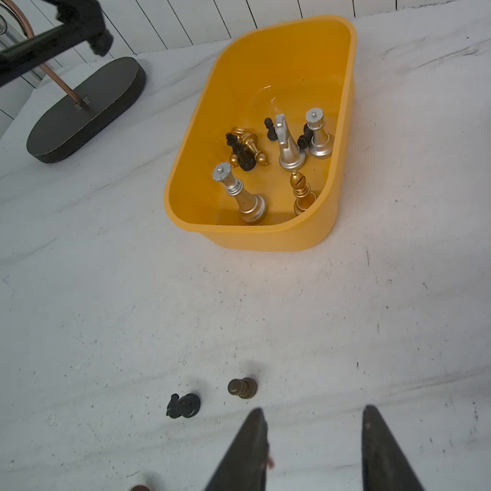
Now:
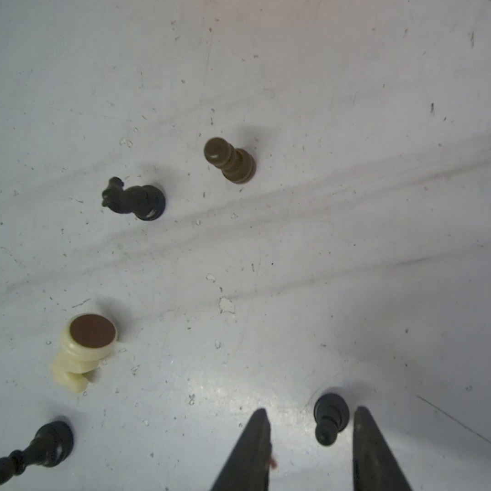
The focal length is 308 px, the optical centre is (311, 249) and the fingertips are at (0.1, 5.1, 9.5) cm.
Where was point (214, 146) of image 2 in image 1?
[235, 384]
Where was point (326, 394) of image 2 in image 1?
out of view
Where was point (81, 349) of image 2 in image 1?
out of view
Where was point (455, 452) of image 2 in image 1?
out of view
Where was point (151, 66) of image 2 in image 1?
[204, 316]
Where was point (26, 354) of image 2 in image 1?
out of view
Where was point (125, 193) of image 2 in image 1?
[179, 403]
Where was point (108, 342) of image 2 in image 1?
out of view
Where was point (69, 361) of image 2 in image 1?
out of view
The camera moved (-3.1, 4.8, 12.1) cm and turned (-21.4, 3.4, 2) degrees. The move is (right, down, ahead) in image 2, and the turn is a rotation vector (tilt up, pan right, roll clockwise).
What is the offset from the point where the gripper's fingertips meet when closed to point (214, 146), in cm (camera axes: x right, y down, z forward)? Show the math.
Same point in image 1: (235, 384)
Lens distortion: small, but non-square pixels can throw off triangulation
Depth by eye ≈ 13.1 cm
Right of the camera ≈ -4.1 cm
Down from the camera ≈ -4.1 cm
Offset = (right, down, depth) - fingertips = (-4.1, -4.1, 13.1) - (0.1, 5.1, 9.5) = (-4.2, -9.2, 3.6) cm
Between the fingers? no
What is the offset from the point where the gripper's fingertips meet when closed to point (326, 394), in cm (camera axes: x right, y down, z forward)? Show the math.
Same point in image 1: out of view, so can't triangulate
Depth by eye ≈ 13.9 cm
Right of the camera ≈ 0.7 cm
Down from the camera ≈ 6.1 cm
Offset = (right, down, depth) - fingertips = (0.7, 6.1, 13.9) - (0.1, 5.1, 9.5) = (0.6, 1.0, 4.4) cm
Between the fingers? no
